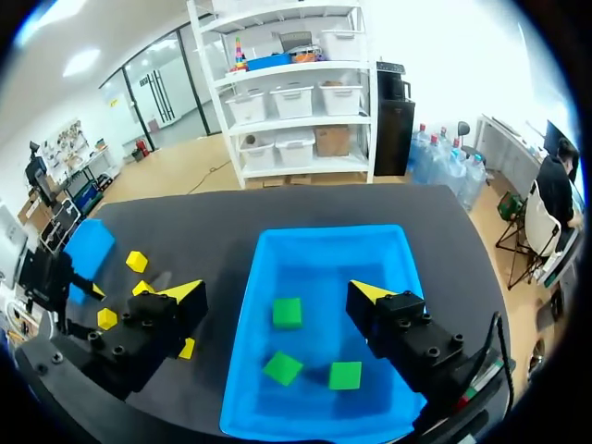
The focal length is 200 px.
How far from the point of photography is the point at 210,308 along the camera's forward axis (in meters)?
0.24

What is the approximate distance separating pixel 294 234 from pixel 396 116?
57.29 inches

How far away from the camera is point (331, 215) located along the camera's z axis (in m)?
0.33

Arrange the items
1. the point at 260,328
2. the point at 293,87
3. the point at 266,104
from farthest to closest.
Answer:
1. the point at 266,104
2. the point at 293,87
3. the point at 260,328

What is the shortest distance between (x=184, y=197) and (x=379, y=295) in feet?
1.58

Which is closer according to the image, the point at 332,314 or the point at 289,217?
the point at 332,314

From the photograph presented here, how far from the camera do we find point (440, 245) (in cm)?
24.1

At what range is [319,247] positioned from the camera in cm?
22.5

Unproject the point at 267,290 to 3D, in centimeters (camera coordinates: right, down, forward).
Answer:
(-1.9, 8.8, 21.8)

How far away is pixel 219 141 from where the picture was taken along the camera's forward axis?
271.8 cm

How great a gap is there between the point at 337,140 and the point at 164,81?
323.9cm

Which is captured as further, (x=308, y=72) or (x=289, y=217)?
(x=308, y=72)

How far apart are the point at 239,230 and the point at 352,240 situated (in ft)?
0.66

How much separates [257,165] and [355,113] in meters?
0.87

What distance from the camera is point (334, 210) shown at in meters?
0.34

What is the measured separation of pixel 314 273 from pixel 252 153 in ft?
4.55

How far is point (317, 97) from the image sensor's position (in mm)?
1225

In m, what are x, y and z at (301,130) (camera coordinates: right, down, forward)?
(0.139, -0.708, 1.516)

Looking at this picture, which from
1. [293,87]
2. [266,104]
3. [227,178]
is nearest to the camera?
[293,87]

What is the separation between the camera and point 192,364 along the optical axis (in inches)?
6.96

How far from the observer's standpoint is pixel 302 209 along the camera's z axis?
13.83 inches

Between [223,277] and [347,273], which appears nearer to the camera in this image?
[347,273]

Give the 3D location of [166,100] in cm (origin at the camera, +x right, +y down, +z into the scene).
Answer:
(-215.0, -210.7, 261.3)
